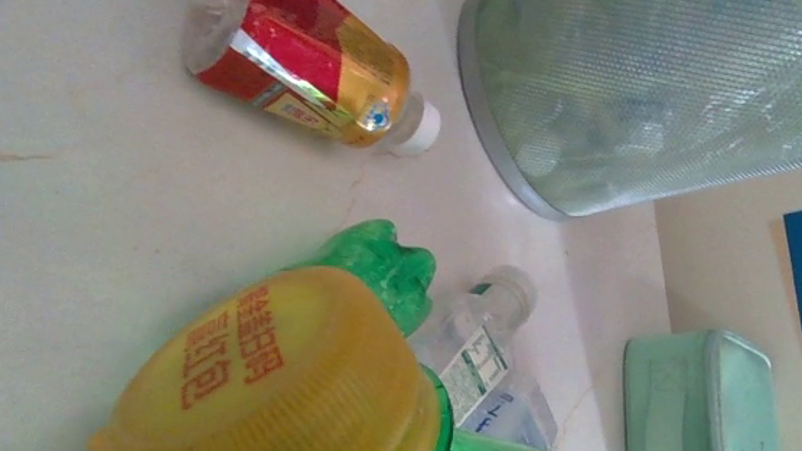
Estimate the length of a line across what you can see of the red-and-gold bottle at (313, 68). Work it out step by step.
True size: about 5.8 cm
Edges: (291, 121), (341, 6)
Size in pixels = sqrt((341 - 291)^2 + (121 - 6)^2) = 125 px
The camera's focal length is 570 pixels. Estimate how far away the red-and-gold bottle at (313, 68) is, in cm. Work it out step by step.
Depth = focal length * true size / size in pixels = 570 * 5.8 / 125 = 26.4 cm
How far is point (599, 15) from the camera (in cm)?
34.8
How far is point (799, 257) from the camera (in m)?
0.648
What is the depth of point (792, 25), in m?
0.289
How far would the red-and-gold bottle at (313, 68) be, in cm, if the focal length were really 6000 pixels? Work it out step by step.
Depth = focal length * true size / size in pixels = 6000 * 5.8 / 125 = 278.4 cm
